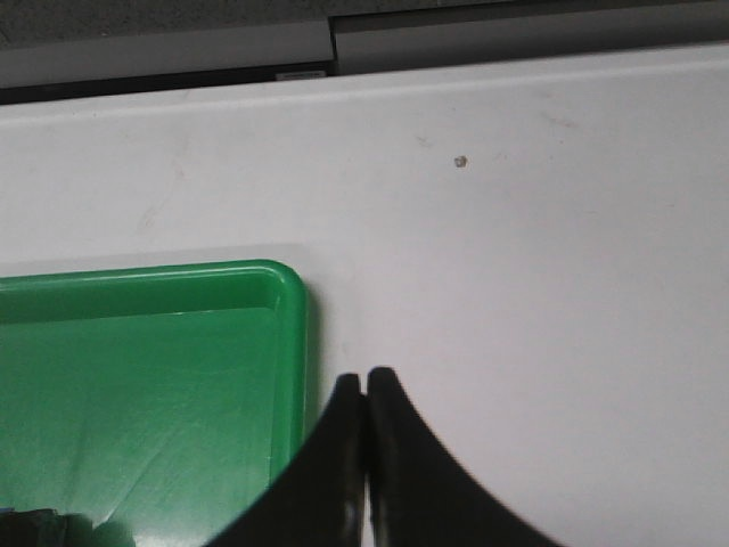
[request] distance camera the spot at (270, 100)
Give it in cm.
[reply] About 43 cm.
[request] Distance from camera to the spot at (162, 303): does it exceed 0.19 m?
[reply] Yes.
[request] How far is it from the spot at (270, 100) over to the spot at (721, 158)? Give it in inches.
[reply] Roughly 12 in in a straight line.
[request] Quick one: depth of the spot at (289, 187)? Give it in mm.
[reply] 388 mm from the camera.
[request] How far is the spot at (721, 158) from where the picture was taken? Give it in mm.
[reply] It's 370 mm away.
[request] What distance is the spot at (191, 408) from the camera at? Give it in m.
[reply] It's about 0.32 m away.
